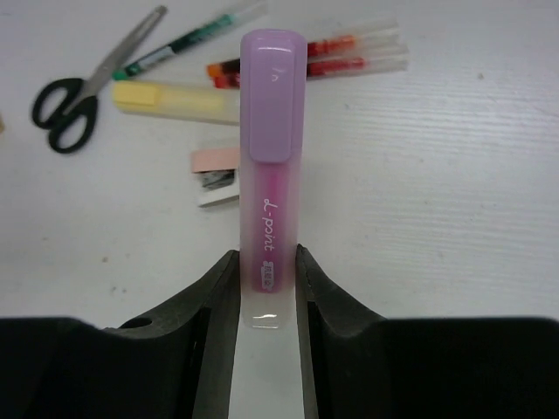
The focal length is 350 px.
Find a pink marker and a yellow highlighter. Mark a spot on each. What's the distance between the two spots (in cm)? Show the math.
Pink marker: at (272, 54), depth ≈ 11.4 cm
Yellow highlighter: at (193, 102), depth ≈ 26.4 cm
Difference across the image ≈ 7.2 cm
Depth difference = 26.4 − 11.4 = 15.0 cm
Distance = √(difference across the image² + depth difference²) = √(7.2² + 15.0²) = 16.6 cm
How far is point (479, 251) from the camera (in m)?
0.227
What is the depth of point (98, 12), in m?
0.297
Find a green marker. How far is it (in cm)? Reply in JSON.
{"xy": [228, 17], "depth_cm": 26.0}
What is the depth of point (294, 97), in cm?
11.9
